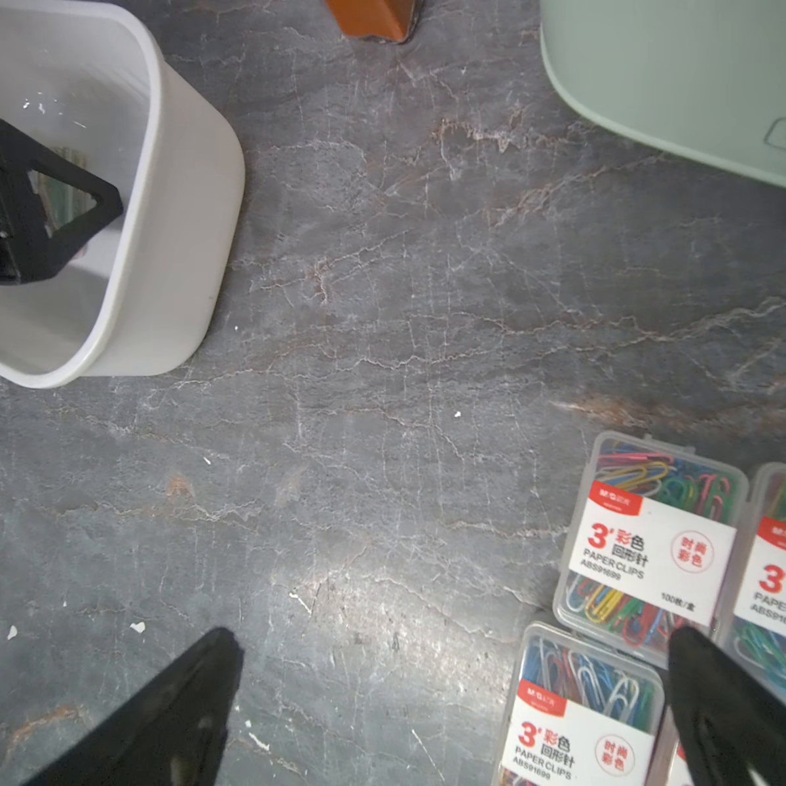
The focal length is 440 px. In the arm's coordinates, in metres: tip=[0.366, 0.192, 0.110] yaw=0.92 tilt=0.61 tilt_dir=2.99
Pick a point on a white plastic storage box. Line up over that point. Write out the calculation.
White plastic storage box: at (58, 67)
Where the gripper would land: (530, 531)
Error right in the image: about -0.277 m
Error up in the image: about 0.240 m
Image right, in the arm's axes = (cos(yaw), sin(yaw)) = (cos(0.92), sin(0.92)) = (0.606, 0.796)
Image up, in the arm's axes = (-sin(yaw), cos(yaw)) = (-0.796, 0.606)
Move = error right * image right + error up * image up = -0.277 * (0.606, 0.796) + 0.240 * (-0.796, 0.606) = (-0.359, -0.075) m
Target = tip + move = (0.366, 0.192) + (-0.359, -0.075) = (0.007, 0.117) m
Length of the move = sqrt((-0.359)^2 + (-0.075)^2) = 0.367 m
Already lined up (within 0.02 m)? 0.367 >= 0.02, so no
